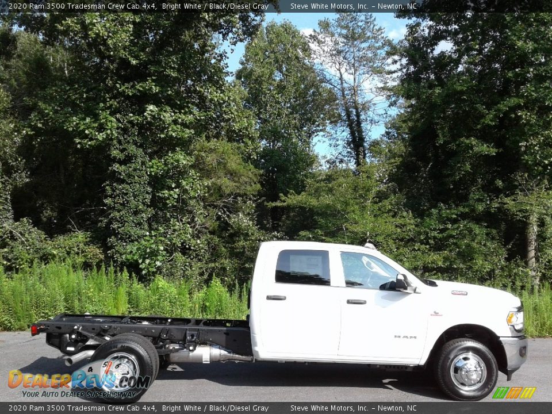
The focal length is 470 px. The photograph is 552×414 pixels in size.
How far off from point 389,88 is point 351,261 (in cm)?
2010

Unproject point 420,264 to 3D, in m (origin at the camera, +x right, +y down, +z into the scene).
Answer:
(4.48, 1.78, 14.74)

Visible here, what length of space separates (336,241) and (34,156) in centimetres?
1385

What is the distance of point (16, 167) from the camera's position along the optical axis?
66.3 feet

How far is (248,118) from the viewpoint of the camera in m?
18.3

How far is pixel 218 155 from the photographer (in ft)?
70.0

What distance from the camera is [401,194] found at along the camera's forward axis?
17344 mm

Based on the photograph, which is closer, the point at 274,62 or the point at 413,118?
the point at 413,118

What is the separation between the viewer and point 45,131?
17.8 m

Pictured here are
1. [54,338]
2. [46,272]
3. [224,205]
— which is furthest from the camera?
[224,205]

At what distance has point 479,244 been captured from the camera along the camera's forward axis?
1631 cm

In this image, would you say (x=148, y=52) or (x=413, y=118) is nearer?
(x=148, y=52)

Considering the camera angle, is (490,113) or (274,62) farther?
(274,62)

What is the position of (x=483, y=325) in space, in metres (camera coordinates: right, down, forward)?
(2.61, 1.49, 5.96)

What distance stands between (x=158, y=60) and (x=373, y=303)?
41.3 feet

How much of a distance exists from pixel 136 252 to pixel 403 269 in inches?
429

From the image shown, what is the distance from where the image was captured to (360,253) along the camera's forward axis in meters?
6.29

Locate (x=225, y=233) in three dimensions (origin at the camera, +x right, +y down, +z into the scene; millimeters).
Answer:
(-2235, 1174, 20828)

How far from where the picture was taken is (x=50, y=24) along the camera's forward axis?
16500 mm

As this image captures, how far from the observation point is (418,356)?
19.6ft

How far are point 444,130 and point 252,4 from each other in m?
8.41

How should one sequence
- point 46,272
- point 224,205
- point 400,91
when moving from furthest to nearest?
point 224,205
point 400,91
point 46,272

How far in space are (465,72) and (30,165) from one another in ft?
61.0
